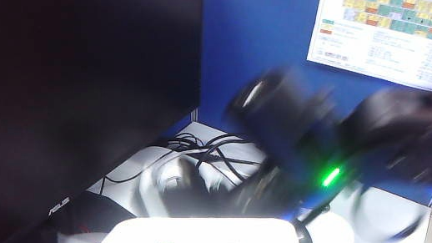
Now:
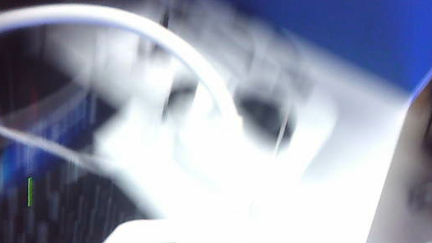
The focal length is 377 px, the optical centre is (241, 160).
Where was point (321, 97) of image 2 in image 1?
[342, 209]
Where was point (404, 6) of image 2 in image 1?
hidden
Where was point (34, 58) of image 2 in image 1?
[96, 202]
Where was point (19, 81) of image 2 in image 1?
[83, 222]
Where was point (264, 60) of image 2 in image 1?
hidden
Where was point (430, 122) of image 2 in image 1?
out of view
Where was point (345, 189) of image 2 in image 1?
out of view
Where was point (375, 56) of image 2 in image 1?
hidden
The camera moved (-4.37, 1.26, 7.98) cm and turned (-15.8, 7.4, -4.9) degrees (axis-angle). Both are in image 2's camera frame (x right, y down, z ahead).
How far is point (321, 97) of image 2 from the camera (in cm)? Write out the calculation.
Match in image 1: (342, 209)
Lens distortion: small
With the camera's turn undone = (342, 209) rotated by (15.8, -7.4, 4.9) degrees = (291, 111)
Disparity in x = 291 − 321 = -30 px
Pixels from centre = 291 − 241 = 50 px
Depth = (focal length × move right − pixels from centre × move ahead) / disparity = (377 × (-4.37) − 50 × 7.98) / (-30) = (-1647.49 − 399) / (-30) = -2046.49 / (-30) = 68.2 cm
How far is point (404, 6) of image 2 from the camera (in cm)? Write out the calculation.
Match in image 1: hidden, so can't triangulate
Depth ≈ 62.8 cm
